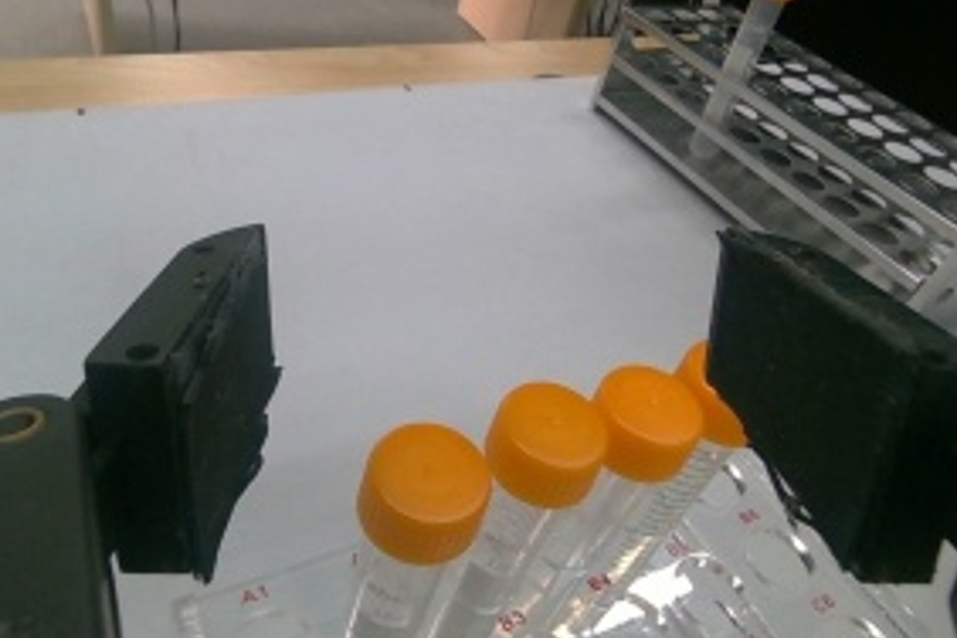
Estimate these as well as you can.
width of the orange cap at (425, 490) in scene (centimetres) ... 2.0
